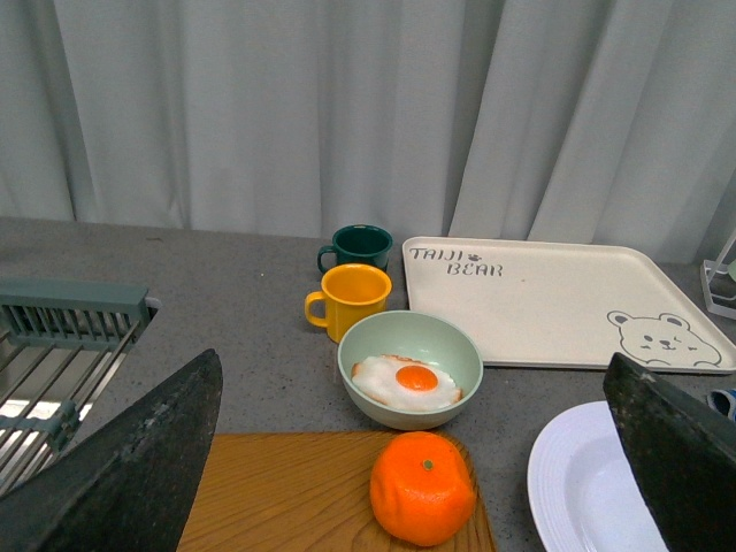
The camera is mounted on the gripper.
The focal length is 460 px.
> Homework: in the wrist camera image, how far above or below the gripper axis is the orange at (422, 493), in cm? Use signs: + is down.
20.7
> L/R offset to the orange at (422, 493) from the tips, in cm? Count right as positive.
2.7
> i need the depth for the orange at (422, 493)
Give it in cm.
30.4
